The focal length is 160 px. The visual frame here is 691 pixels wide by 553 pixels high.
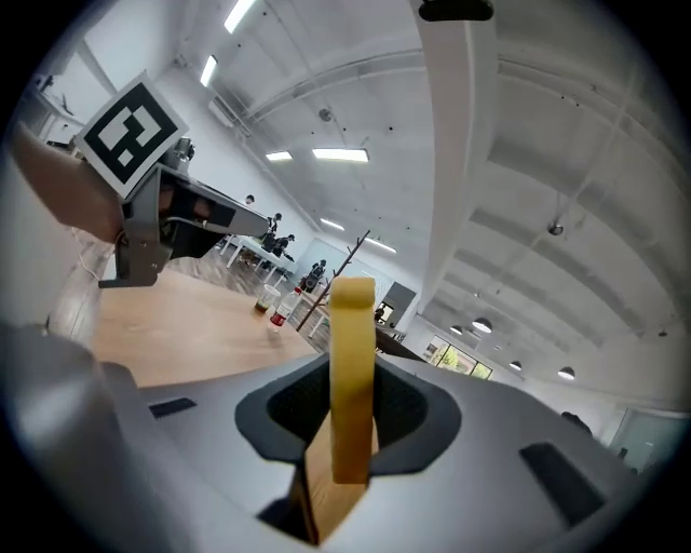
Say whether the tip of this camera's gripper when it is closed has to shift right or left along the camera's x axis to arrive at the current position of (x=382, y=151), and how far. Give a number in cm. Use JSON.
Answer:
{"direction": "right", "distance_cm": 69.3}

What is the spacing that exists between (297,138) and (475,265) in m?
6.198

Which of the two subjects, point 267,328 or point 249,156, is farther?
point 249,156

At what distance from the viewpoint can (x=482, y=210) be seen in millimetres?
2570

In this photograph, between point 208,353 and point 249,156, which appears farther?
point 249,156

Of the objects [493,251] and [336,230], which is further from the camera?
[336,230]

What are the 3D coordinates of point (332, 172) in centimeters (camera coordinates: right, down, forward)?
(-51.2, -310.7, 444.7)

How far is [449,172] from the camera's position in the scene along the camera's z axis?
0.952m

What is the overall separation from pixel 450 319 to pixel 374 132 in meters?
6.651

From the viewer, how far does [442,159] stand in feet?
2.922

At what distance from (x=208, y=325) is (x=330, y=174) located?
5283mm

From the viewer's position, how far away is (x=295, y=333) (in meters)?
0.843

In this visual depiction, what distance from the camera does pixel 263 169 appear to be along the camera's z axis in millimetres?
4735

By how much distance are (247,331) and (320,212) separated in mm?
7087

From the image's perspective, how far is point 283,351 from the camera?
0.609 m

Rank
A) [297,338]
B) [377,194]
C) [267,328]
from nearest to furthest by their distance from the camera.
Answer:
[267,328] < [297,338] < [377,194]

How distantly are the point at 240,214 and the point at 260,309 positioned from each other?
30.32 inches

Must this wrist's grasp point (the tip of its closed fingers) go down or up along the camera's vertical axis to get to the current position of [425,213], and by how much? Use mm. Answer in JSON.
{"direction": "up", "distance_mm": 1601}

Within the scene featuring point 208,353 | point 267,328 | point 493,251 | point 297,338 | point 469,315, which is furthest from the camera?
point 469,315

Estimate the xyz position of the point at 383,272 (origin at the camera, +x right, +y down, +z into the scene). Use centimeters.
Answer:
(133.2, -10.0, 617.0)

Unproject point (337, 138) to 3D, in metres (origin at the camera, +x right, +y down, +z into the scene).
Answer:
(-0.266, -3.139, 3.120)

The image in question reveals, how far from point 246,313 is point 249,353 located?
0.265 m

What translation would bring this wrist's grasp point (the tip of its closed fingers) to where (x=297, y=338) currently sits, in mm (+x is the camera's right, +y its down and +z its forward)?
(-263, 279, 699)

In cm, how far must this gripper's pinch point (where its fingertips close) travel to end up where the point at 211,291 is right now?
77.1

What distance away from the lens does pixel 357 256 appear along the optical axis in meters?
6.633

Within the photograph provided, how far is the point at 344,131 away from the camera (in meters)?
2.803

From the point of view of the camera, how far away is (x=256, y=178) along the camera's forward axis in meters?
4.816
